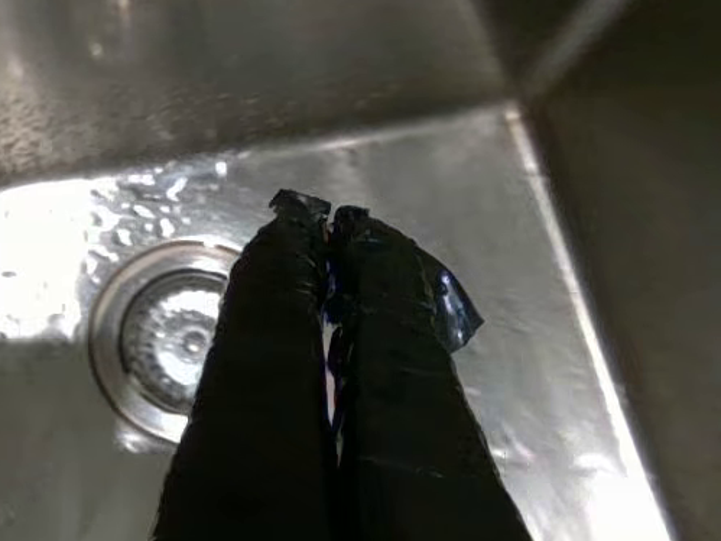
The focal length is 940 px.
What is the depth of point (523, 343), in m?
0.544
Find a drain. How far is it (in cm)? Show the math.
Location: (159, 298)
Edge pixels: (124, 417), (178, 241)
Span in the image = √((178 − 124)² + (417 − 241)²) = 184 px
Actual span ≈ 10.2 cm
Depth = focal length × actual span ÷ span in the image = 940 × 10.2 ÷ 184 = 52.1 cm
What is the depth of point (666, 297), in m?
0.491
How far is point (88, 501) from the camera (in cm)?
48.6
